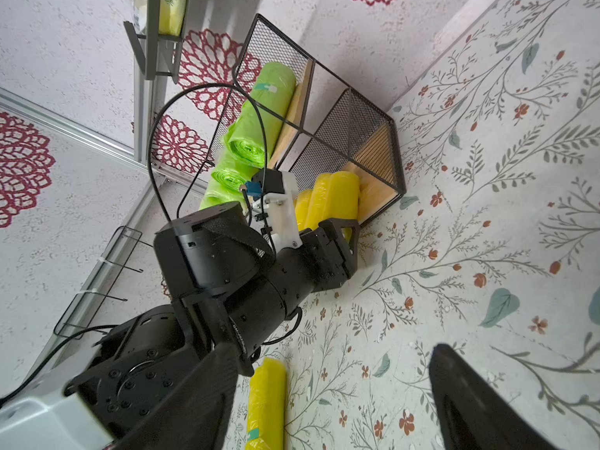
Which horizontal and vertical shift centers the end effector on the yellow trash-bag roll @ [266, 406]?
left: 3.7 in / down: 12.1 in

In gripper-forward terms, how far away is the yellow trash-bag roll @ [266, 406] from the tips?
around 6.0 in

